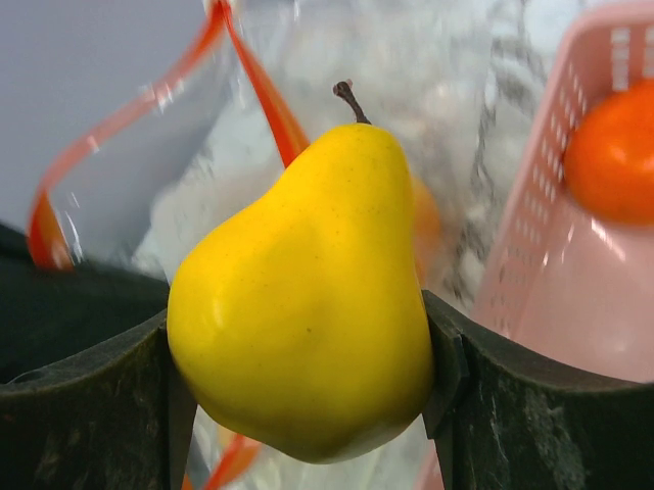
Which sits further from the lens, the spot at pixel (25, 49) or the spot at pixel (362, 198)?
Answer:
the spot at pixel (25, 49)
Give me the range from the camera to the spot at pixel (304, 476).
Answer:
0.371 m
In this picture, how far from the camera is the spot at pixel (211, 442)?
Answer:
0.449 m
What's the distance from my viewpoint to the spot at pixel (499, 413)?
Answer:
0.074 m
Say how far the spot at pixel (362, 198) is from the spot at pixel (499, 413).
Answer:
0.059 m
